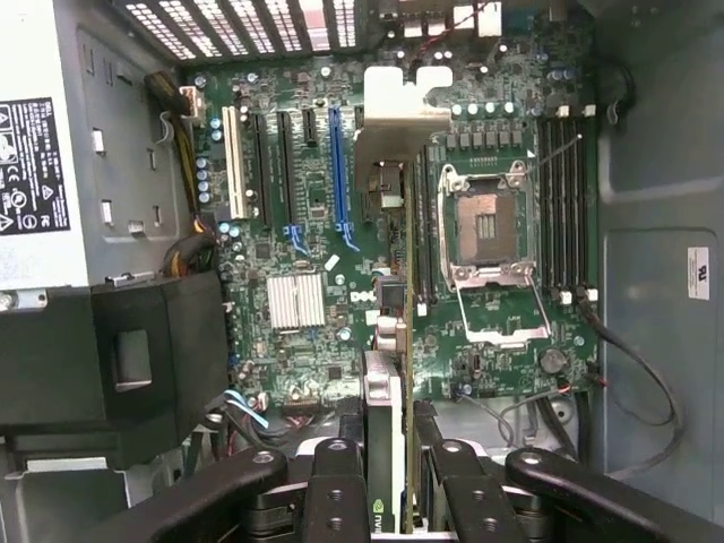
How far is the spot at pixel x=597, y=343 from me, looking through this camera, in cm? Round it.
About 37 centimetres.
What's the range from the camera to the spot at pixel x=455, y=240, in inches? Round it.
About 14 inches.
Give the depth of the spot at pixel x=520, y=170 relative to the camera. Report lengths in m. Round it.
About 0.36 metres.
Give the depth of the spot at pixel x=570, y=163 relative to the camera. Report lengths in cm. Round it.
About 35 centimetres.
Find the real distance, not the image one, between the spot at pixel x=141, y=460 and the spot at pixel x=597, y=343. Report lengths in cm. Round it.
About 35 centimetres.
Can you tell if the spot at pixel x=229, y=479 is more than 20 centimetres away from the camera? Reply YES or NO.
NO.
